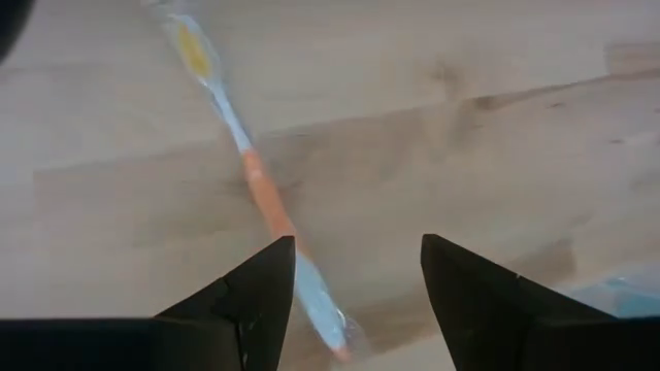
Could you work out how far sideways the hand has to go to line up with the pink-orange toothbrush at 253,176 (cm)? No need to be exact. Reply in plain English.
Compared with the fingertips, the pink-orange toothbrush at 253,176 sits off to the side by 5 cm to the left.
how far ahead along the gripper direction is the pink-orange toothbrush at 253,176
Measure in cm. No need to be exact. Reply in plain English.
Depth-wise, along the approach, the pink-orange toothbrush at 253,176 lies in front of the fingers by 6 cm.
